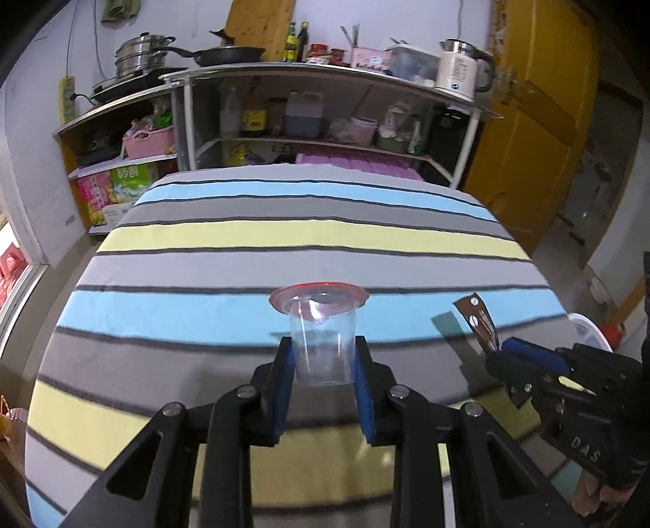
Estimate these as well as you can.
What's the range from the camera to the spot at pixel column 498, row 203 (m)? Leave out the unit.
0.960

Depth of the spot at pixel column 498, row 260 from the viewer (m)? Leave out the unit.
0.265

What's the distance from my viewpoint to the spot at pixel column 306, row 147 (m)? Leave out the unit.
1.011

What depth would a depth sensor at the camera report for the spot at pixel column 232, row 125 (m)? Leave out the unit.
0.884

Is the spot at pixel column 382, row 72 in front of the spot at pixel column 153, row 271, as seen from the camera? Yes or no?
No.

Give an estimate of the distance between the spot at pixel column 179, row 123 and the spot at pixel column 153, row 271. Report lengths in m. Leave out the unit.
0.741

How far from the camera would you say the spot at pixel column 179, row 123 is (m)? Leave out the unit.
0.616

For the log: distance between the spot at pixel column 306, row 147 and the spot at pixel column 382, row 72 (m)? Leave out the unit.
0.482

